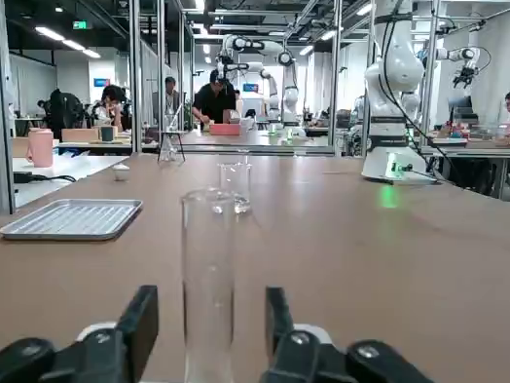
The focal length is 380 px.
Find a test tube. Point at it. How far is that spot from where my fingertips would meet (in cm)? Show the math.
Where the fingertips would meet: at (212, 303), depth ≈ 15.6 cm
Test tube: at (208, 235), depth ≈ 13.2 cm
Forward = object depth − fingertip depth = 13.2 − 15.6 = -2.4 cm
Right of the fingertips ≈ 0.0 cm
Down from the fingertips ≈ -3.2 cm
Straight-line distance = √(forward² + right² + down²) = √((-2.4)² + 0.0² + (-3.2)²) = 4.0 cm
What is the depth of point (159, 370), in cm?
30.8
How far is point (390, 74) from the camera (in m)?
1.142
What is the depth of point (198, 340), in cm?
13.5
